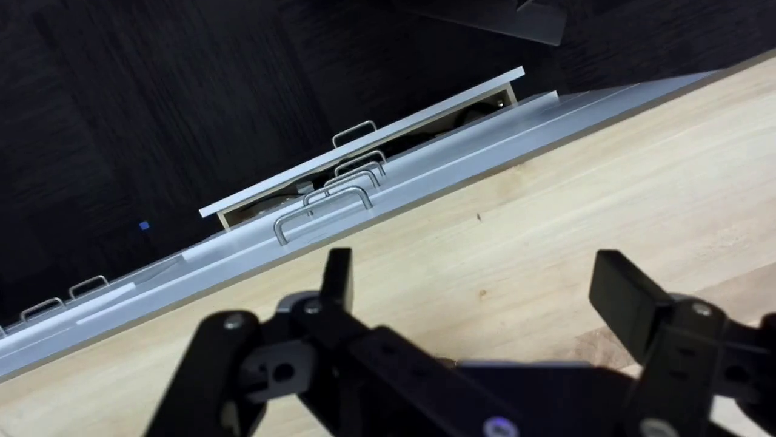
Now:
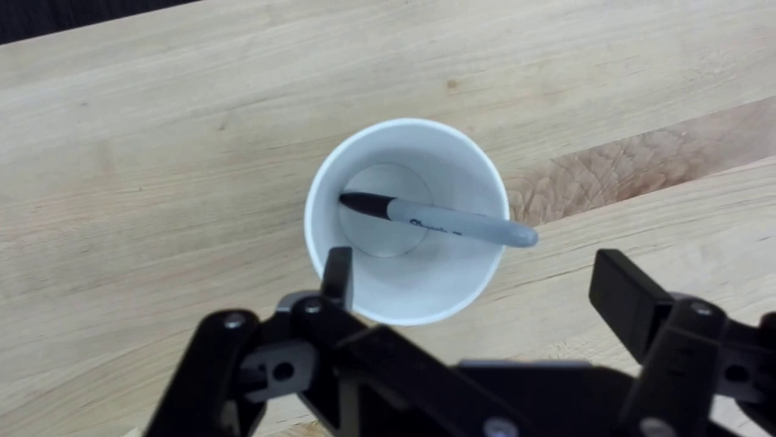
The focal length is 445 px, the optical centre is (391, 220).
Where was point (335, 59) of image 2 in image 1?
[386, 289]
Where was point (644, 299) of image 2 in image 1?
on the gripper
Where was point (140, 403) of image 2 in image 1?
out of view
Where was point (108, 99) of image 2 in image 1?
hidden
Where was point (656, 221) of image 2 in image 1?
hidden
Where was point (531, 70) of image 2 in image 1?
[550, 271]
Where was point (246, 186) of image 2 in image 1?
hidden
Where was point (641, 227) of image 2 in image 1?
hidden
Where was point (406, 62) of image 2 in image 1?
[443, 282]
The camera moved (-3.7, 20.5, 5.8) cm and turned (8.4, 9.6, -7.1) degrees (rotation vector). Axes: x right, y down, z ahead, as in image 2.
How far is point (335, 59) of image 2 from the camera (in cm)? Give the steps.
Match in image 1: (386, 289)
Lens distortion: small
Corrected for the turn = (386, 289) rotated by (-8.4, -9.6, 7.1) degrees = (296, 354)
Disparity in y = 354 − 59 = 295 px
Pixels from centre = 354 − 220 = 134 px
Depth = (focal length × move down − pixels from centre × move ahead) ÷ disparity = (445 × 20.5 − 134 × 5.8) ÷ 295 = (9122.5 − 777.2) ÷ 295 = 8345.3 ÷ 295 = 28.3 cm
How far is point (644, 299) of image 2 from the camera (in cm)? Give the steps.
Match in image 1: it moves with the camera, so can't triangulate
Estimated depth ≈ 12.7 cm
